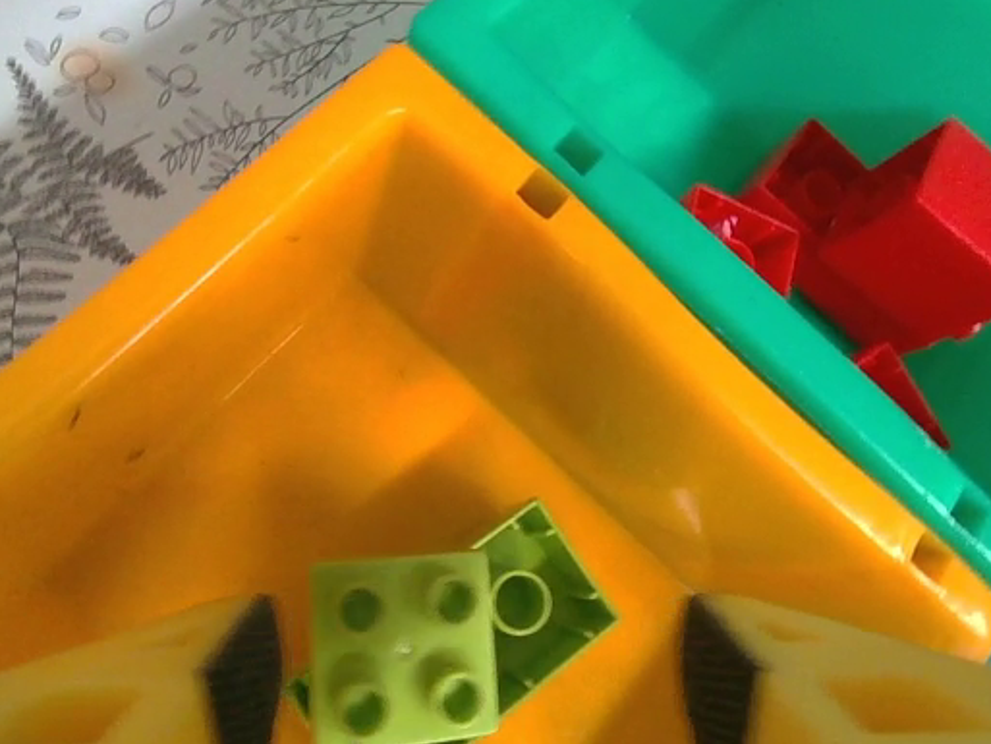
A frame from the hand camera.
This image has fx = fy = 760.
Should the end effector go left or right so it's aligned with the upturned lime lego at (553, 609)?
right

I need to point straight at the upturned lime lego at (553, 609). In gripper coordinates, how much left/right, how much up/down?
right: 0.017 meters / down: 0.048 meters

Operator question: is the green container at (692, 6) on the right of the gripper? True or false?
true

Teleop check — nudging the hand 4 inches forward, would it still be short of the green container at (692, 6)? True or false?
true

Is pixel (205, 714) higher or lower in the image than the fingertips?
lower

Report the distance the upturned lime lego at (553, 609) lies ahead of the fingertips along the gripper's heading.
0.053 meters

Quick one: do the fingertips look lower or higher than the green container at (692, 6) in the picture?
lower

